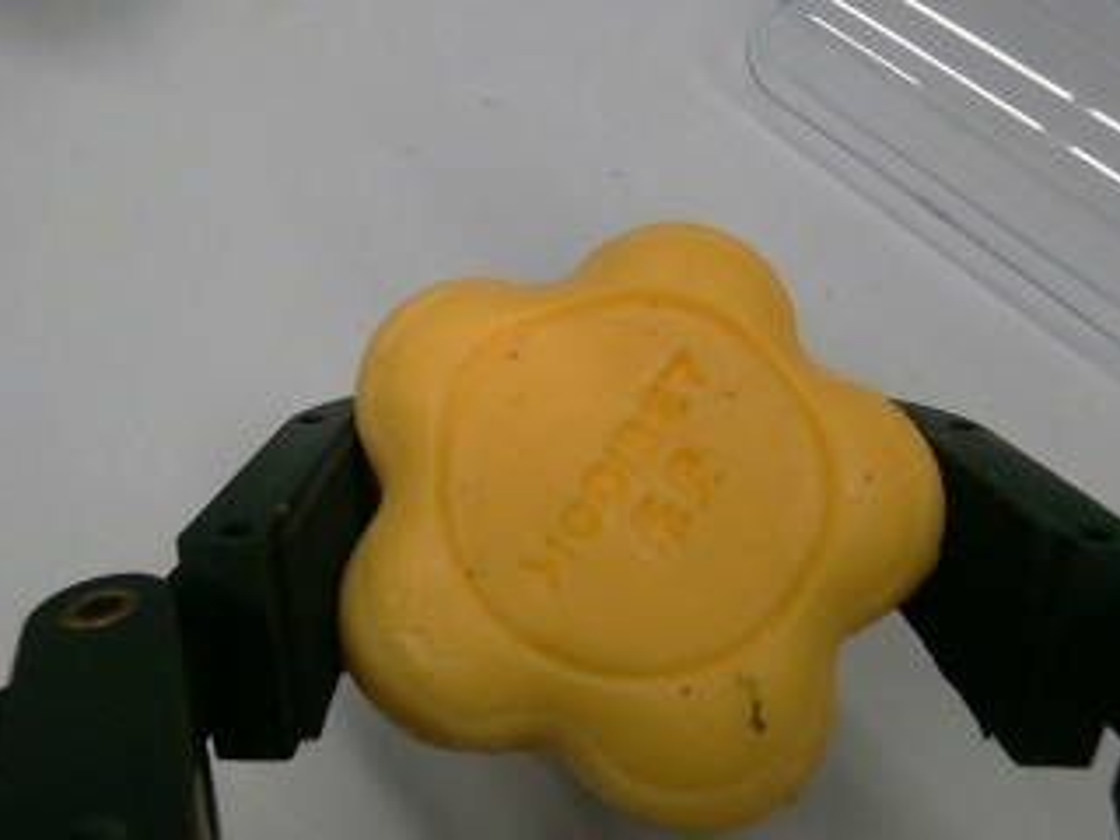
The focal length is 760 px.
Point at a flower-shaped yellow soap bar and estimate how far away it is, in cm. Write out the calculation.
Pixel: (659, 516)
Endpoints: (358, 409), (898, 603)
Span in the image = √((898 - 358)² + (603 - 409)²) = 574 px
Actual span ≈ 5.6 cm
Depth = focal length · actual span / span in the image = 760 · 5.6 / 574 = 7.4 cm
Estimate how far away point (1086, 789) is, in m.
0.12
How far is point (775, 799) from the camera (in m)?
0.07
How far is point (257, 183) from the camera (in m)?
0.17
